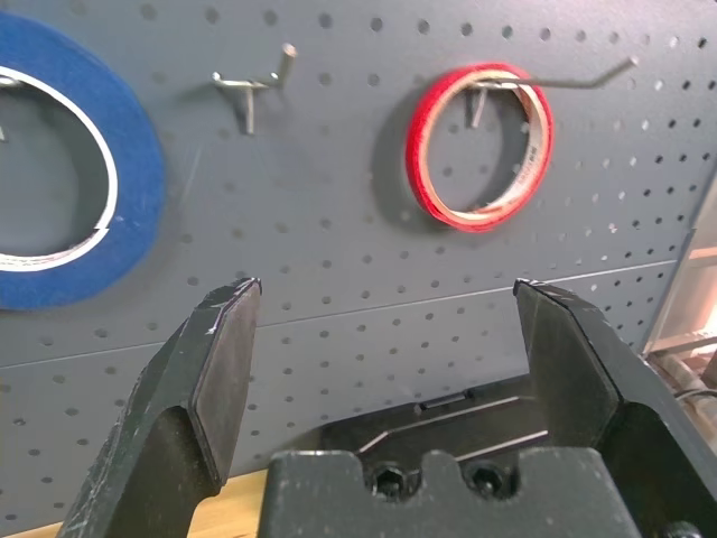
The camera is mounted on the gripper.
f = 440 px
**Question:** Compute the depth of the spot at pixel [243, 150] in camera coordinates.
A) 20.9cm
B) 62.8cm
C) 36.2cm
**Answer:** A

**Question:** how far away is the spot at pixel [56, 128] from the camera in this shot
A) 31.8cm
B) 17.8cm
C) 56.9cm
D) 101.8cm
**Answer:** B

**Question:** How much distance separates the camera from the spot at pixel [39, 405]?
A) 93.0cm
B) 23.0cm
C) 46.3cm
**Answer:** B

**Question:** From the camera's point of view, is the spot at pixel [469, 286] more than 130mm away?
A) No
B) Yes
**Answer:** B

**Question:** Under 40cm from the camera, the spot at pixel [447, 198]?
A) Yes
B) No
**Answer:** A

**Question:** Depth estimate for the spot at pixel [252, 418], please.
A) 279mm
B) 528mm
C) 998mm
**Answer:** A

